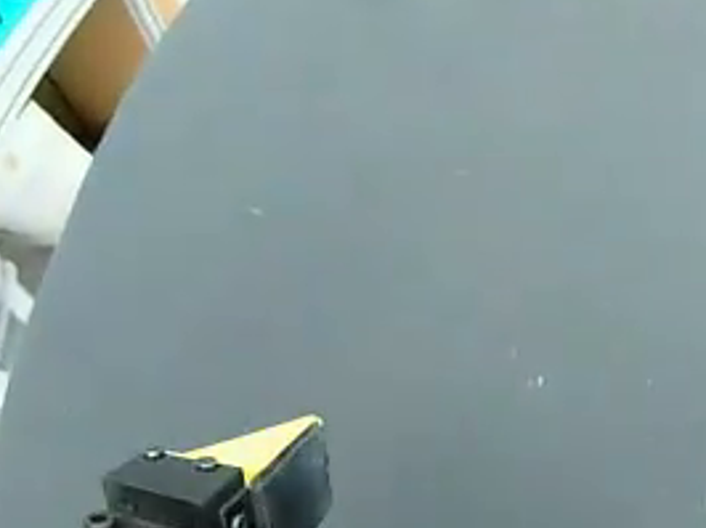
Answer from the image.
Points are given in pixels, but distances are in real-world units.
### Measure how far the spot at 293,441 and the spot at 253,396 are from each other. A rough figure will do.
24 cm.

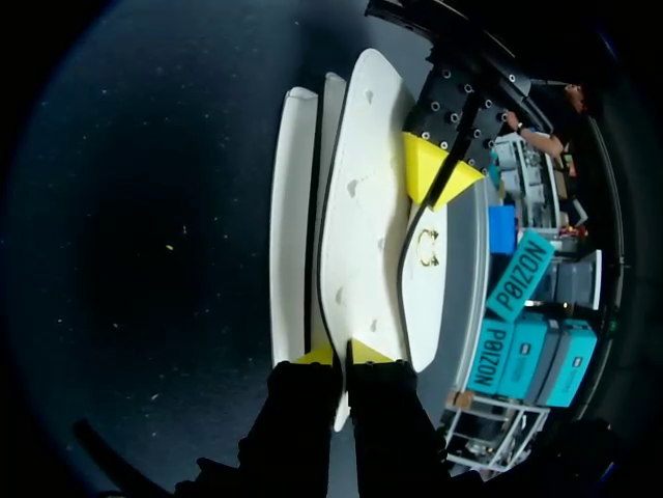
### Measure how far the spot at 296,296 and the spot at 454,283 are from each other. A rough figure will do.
31 cm.

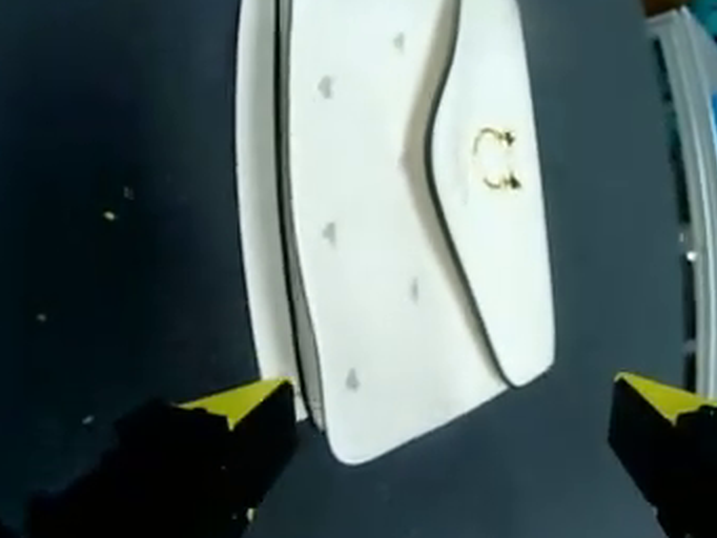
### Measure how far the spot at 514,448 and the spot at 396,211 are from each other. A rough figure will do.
19 cm.

